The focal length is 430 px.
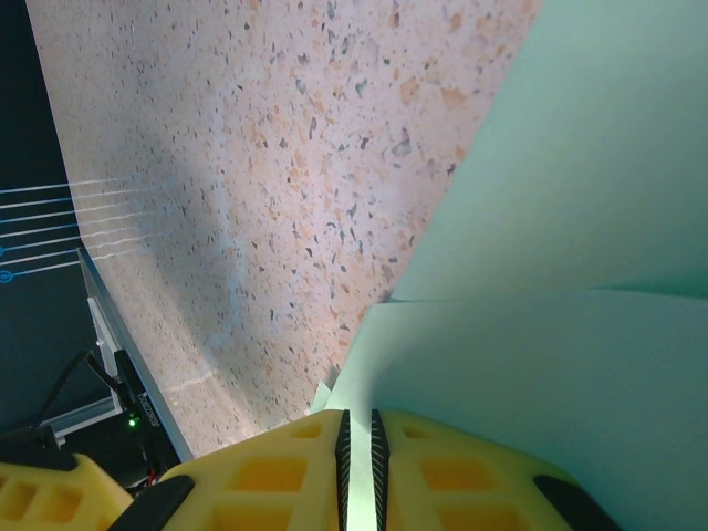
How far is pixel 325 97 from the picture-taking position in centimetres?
8.7

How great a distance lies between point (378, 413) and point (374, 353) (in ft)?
0.040

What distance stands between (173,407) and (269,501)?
294mm

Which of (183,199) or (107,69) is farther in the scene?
(107,69)

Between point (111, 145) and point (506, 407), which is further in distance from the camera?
point (111, 145)

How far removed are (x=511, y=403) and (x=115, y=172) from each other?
0.909 ft

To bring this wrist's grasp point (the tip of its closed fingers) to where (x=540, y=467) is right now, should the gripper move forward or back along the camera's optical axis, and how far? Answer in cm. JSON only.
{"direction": "back", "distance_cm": 2.9}

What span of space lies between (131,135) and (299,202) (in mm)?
158

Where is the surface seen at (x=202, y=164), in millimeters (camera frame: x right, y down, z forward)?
(-53, -36, 149)

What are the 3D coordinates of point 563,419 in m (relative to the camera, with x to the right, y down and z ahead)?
(0.030, 0.021, 0.061)

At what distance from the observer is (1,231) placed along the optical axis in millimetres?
525

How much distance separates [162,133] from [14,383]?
2.133 ft

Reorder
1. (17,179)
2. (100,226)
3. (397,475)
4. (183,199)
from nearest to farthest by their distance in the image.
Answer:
(397,475) < (183,199) < (100,226) < (17,179)

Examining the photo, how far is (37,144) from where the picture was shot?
19.74 inches

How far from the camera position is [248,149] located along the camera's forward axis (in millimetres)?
119

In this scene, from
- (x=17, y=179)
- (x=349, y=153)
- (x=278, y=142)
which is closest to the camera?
(x=349, y=153)

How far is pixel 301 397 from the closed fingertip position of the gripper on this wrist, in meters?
0.044

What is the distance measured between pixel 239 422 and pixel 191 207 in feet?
0.311

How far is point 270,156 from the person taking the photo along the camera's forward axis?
0.364 feet

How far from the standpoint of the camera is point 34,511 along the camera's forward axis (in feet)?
0.417

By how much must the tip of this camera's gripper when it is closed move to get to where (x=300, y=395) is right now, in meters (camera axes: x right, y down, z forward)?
(-0.018, 0.004, 0.040)

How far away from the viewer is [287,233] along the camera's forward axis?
0.114 m

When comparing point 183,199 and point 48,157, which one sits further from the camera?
point 48,157

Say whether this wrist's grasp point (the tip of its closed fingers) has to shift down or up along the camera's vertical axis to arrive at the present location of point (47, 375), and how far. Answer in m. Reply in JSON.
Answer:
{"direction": "down", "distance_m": 0.125}

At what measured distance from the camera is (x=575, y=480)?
61 mm

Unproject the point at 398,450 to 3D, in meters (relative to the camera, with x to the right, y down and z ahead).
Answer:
(0.007, 0.029, 0.070)

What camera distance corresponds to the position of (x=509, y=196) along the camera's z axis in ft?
0.197
